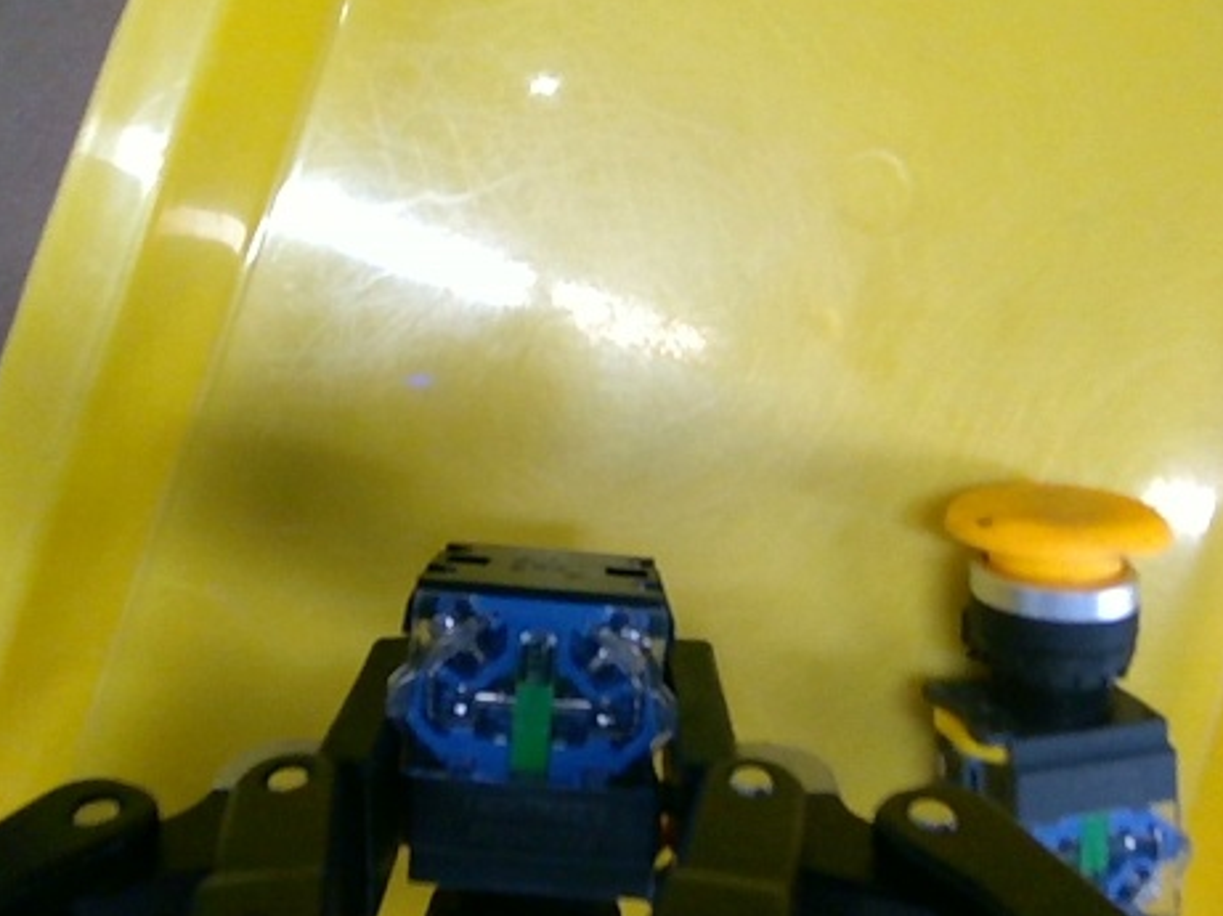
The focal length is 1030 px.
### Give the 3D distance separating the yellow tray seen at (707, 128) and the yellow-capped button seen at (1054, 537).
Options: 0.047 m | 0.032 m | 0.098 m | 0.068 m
0.098 m

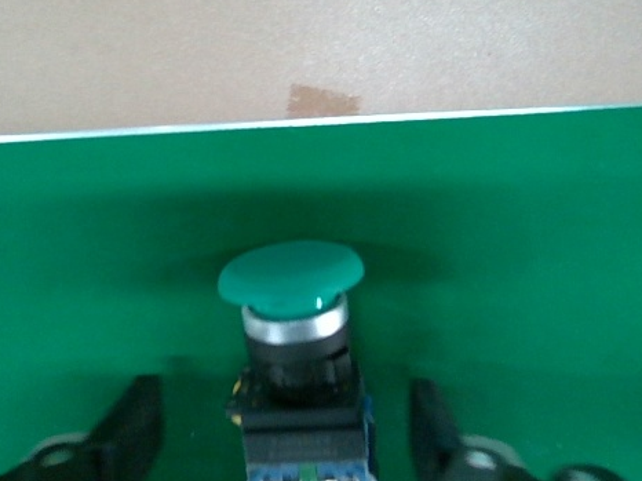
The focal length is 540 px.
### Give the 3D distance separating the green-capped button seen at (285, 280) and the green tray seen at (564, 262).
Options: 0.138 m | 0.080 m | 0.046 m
0.080 m

